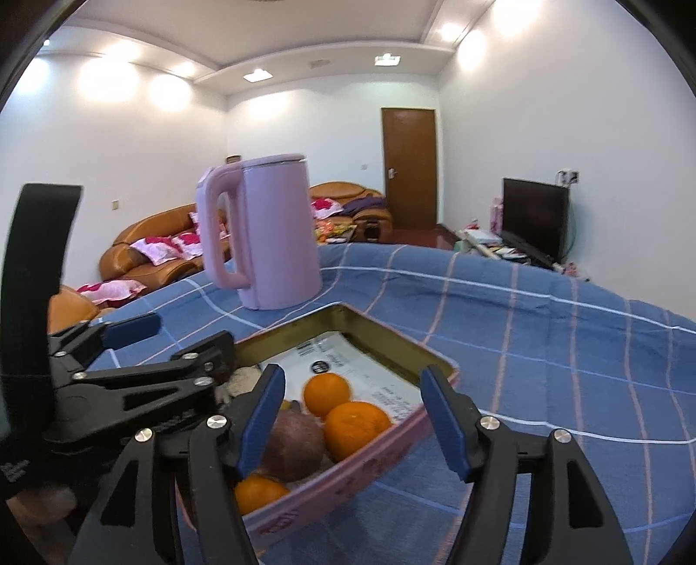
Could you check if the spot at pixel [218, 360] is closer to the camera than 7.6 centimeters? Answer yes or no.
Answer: no
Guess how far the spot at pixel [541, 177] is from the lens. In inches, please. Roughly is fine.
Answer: It's roughly 54 inches from the lens.
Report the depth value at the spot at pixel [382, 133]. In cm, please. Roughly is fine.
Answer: That's 358 centimeters.
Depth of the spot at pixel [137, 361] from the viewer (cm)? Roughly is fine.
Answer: The camera is 25 centimeters from the spot at pixel [137, 361].
